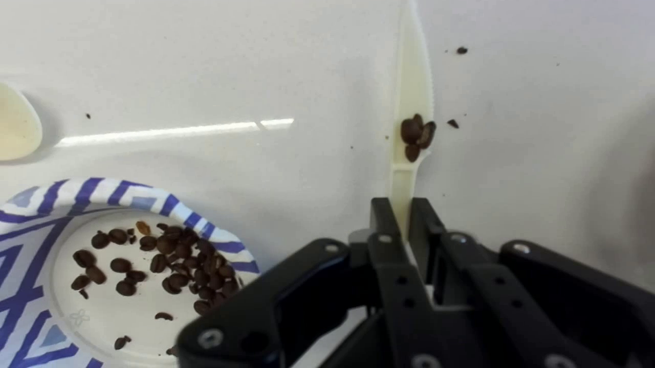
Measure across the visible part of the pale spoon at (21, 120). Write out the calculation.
True size ≈ 3.2 cm
Opposite edges: (21, 93), (21, 158)
Size in the image = 158 − 93 = 65 px
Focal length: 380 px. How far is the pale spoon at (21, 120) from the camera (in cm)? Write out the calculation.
Depth = focal length × true size / size in the image = 380 × 3.2 / 65 = 18.7 cm
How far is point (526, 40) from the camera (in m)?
0.17
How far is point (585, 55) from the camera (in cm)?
17.8
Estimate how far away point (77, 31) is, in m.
0.17
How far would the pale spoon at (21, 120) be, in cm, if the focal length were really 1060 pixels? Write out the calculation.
Depth = focal length × true size / size in the image = 1060 × 3.2 / 65 = 52.2 cm
